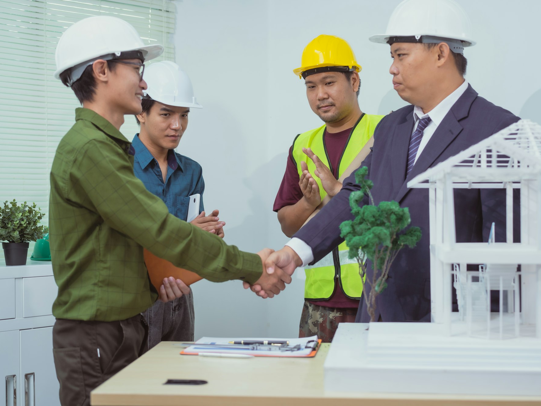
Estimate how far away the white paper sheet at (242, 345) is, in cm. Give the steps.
Edges: (187, 346), (319, 346)
True size ≈ 38.1 cm
Size in pixels = 319 - 187 = 132 px
Focal length ≈ 520 px
Depth = focal length · true size / size in pixels = 520 · 38.1 / 132 = 150.1 cm
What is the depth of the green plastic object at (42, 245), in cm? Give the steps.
Edges: (46, 233), (46, 260)
True size ≈ 16.4 cm
Size in pixels = 260 - 233 = 27 px
Depth = focal length · true size / size in pixels = 520 · 16.4 / 27 = 315.9 cm
